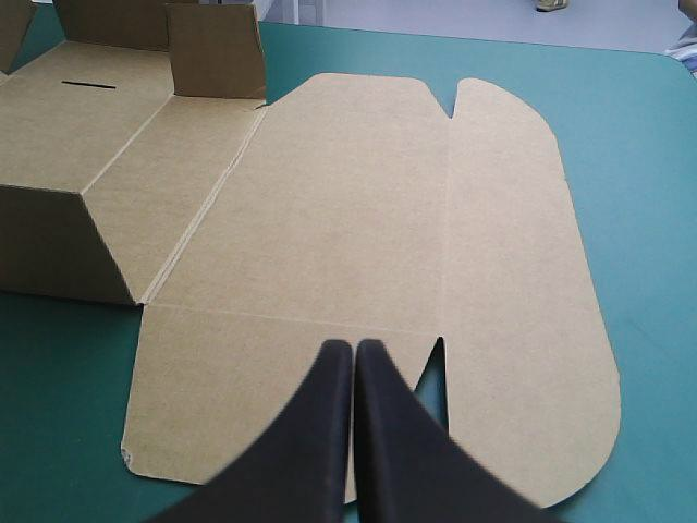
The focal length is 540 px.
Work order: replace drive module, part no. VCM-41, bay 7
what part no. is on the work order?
VCM-41
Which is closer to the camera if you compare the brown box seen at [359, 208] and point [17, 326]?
point [17, 326]
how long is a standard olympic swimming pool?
An Olympic swimming pool is 50 metres long.
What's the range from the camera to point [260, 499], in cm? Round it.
6
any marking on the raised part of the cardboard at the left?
Yes, there's a short, thin dark line or slot near its far end.
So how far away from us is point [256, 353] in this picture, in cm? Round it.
31
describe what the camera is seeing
A partly unfolded brown cardboard box lies on a dark green surface, with the tips of a dark gripper at the bottom of the view.
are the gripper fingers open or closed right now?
They look closed or nearly so, with the two tips side by side.
